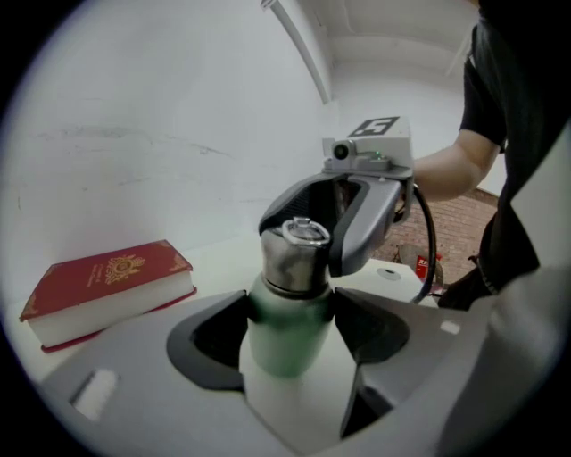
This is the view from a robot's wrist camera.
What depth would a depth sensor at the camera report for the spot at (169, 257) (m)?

0.188 m

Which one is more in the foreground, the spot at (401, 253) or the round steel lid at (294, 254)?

the round steel lid at (294, 254)

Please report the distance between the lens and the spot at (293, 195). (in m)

0.134 m

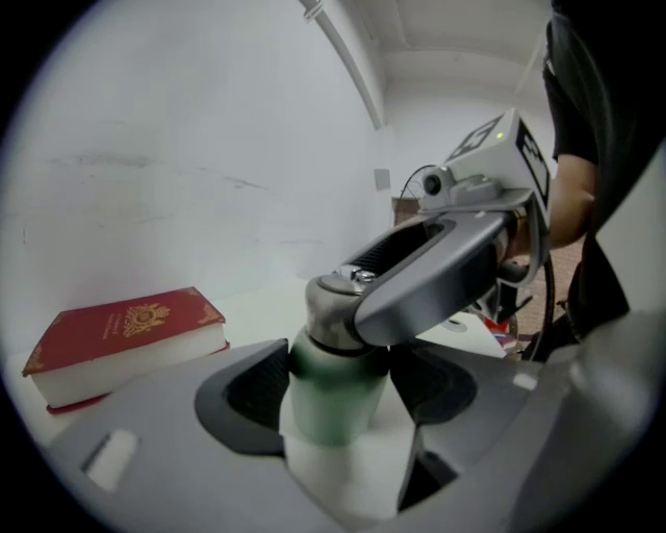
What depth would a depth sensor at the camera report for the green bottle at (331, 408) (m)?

0.090 m

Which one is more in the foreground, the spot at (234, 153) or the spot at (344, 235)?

the spot at (234, 153)

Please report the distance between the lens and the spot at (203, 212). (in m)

0.271 m

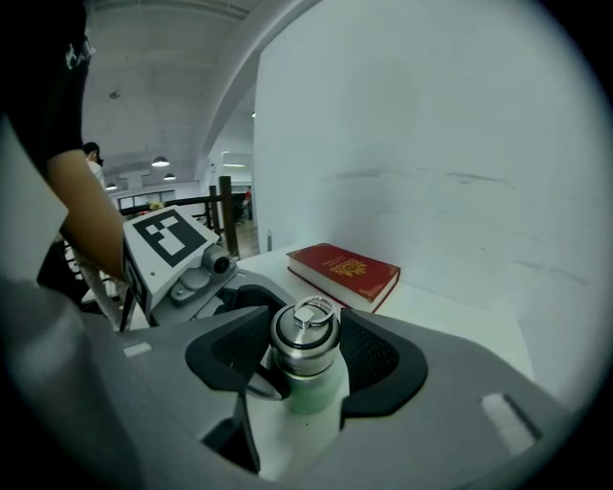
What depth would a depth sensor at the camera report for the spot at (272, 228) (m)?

0.808 m

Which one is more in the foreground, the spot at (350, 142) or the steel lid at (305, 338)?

the steel lid at (305, 338)

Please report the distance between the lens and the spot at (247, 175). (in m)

4.374 m

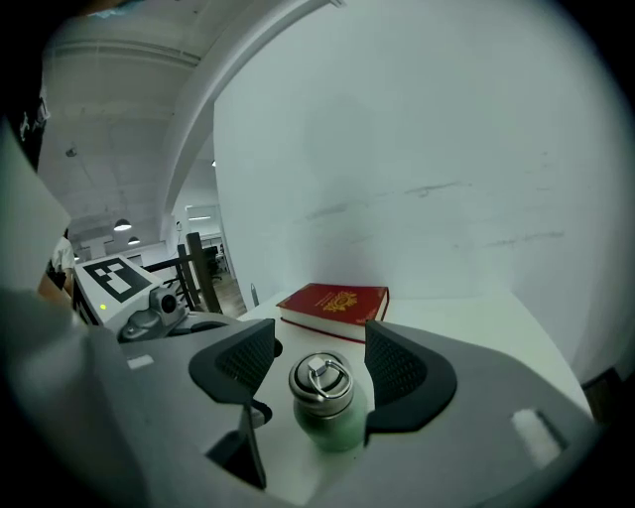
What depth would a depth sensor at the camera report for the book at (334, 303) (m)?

0.373 m

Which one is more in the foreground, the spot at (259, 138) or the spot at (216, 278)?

the spot at (259, 138)

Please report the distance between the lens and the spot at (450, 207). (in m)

0.276 m

